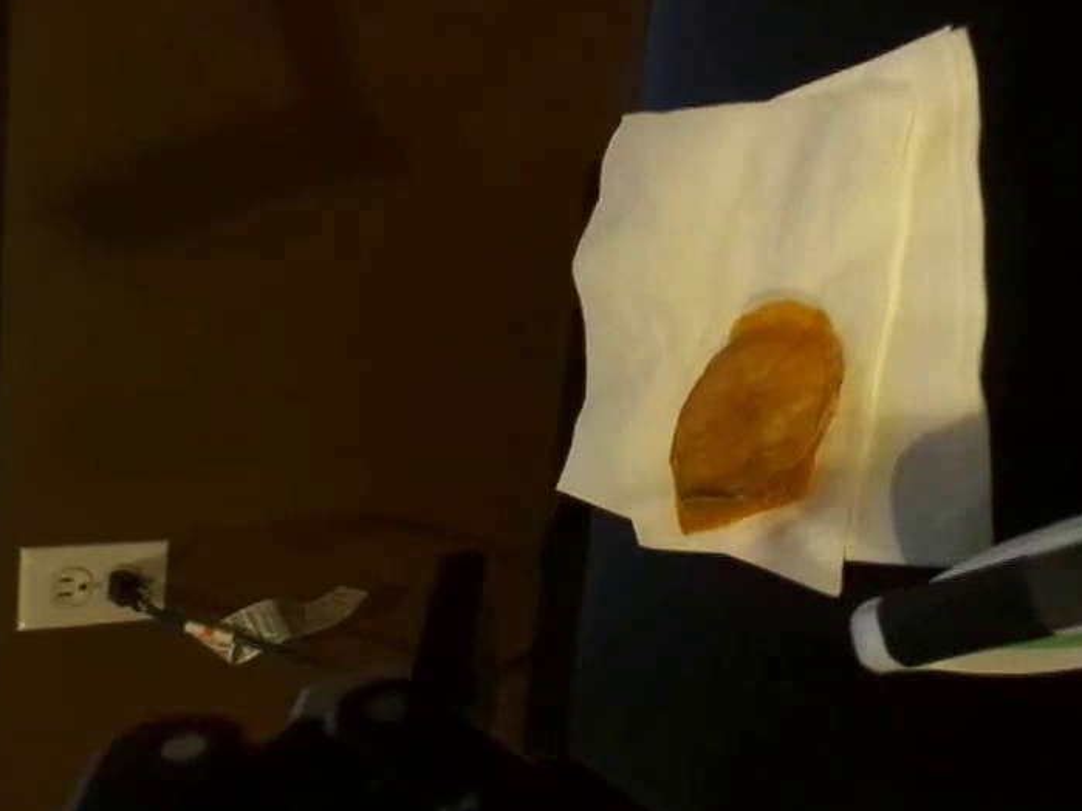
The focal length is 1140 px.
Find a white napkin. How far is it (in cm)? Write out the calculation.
Pixel: (771, 200)
Edges: (766, 103), (774, 571)
Size in pixels = √((774 - 766)² + (571 - 103)²) = 468 px
True size ≈ 17.2 cm
Distance = focal length · true size / size in pixels = 1140 · 17.2 / 468 = 41.9 cm
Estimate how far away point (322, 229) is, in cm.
100.4
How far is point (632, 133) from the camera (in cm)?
47.0
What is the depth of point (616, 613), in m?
0.50
